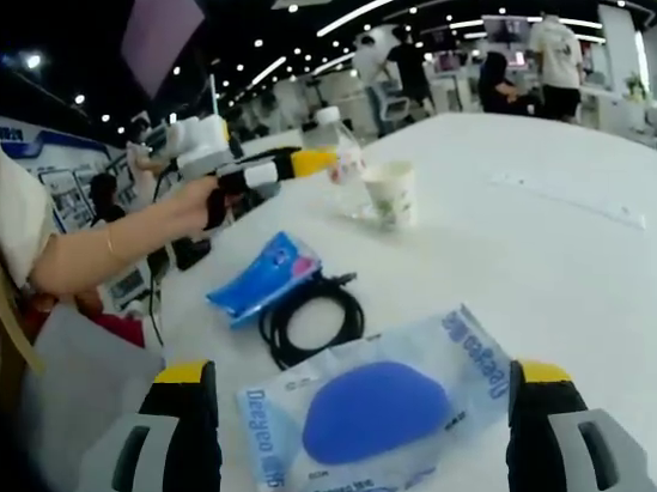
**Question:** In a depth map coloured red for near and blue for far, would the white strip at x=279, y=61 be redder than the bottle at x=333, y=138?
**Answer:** no

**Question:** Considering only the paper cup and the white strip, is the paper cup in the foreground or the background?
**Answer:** the foreground

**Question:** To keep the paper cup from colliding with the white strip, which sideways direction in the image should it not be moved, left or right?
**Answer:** left

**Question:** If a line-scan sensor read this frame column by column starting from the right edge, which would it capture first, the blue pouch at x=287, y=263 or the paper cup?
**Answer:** the paper cup

